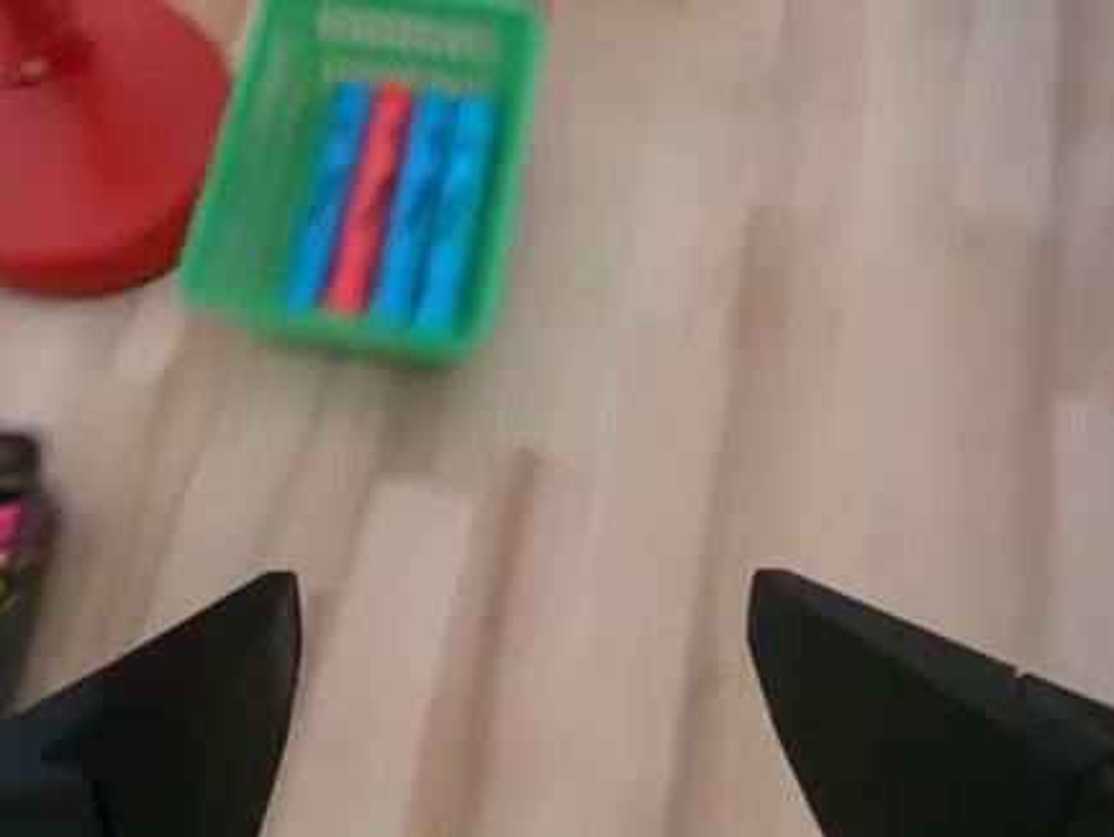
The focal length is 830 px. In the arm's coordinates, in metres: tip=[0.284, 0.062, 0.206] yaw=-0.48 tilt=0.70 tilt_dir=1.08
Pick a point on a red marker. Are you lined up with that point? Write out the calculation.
Red marker: at (391, 106)
Going straight down, the gripper lands at: (482, 719)
Error right in the picture ≈ -0.038 m
Error up in the picture ≈ 0.255 m
Picture right, in the arm's axes = (cos(yaw), sin(yaw)) = (cos(-0.48), sin(-0.48)) = (0.887, -0.462)
Picture up, in the arm's axes = (-sin(yaw), cos(yaw)) = (0.462, 0.887)
Move = error right × picture right + error up × picture up = -0.038 × (0.887, -0.462) + 0.255 × (0.462, 0.887) = (0.084, 0.244) m
Target = tip + move = (0.284, 0.062) + (0.084, 0.244) = (0.368, 0.306) m
Distance to move = √(0.084² + 0.244²) = 0.258 m
Lined up (within 0.02 m)? 0.258 ≥ 0.02, so no
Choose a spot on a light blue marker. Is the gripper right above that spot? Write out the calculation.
Light blue marker: at (455, 232)
Going straight down, the gripper lands at: (482, 719)
Error right in the picture ≈ -0.009 m
Error up in the picture ≈ 0.194 m
Picture right, in the arm's axes = (cos(yaw), sin(yaw)) = (cos(-0.48), sin(-0.48)) = (0.887, -0.462)
Picture up, in the arm's axes = (-sin(yaw), cos(yaw)) = (0.462, 0.887)
Move = error right × picture right + error up × picture up = -0.009 × (0.887, -0.462) + 0.194 × (0.462, 0.887) = (0.082, 0.176) m
Target = tip + move = (0.284, 0.062) + (0.082, 0.176) = (0.366, 0.238) m
Distance to move = √(0.082² + 0.176²) = 0.194 m
Lined up (within 0.02 m)? 0.194 ≥ 0.02, so no
